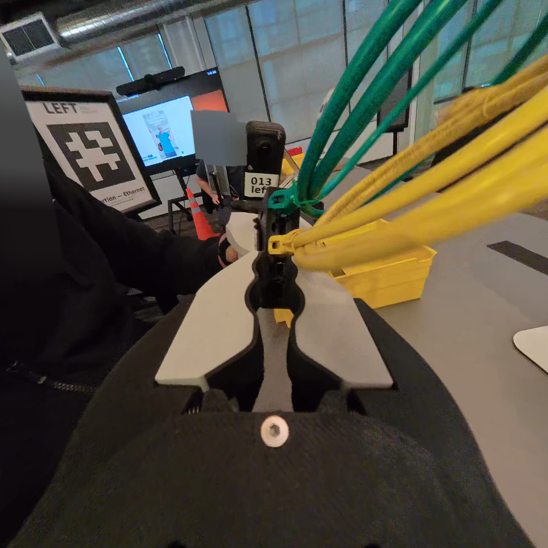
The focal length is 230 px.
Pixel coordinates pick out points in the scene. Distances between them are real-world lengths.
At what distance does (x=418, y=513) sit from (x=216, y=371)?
5.0 cm

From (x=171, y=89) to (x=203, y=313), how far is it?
12.845 ft

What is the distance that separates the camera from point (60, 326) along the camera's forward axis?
0.818 feet

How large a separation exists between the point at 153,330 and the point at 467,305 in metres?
0.506

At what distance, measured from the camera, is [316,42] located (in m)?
3.848

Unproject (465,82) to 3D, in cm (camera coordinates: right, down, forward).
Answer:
(333.6, -334.1, 401.3)

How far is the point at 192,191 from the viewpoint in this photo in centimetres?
359.5

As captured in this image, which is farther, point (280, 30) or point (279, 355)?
point (280, 30)

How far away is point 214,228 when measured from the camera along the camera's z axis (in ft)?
10.868

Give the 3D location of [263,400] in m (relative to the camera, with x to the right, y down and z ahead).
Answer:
(-0.016, 0.189, 0.344)

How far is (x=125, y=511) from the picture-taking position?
3.9 centimetres

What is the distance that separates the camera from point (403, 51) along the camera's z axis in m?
0.067

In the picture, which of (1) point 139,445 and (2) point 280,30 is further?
(2) point 280,30

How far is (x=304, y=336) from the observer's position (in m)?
0.076

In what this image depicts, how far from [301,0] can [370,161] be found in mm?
2694

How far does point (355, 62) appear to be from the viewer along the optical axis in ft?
0.246

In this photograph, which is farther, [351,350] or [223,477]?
[351,350]
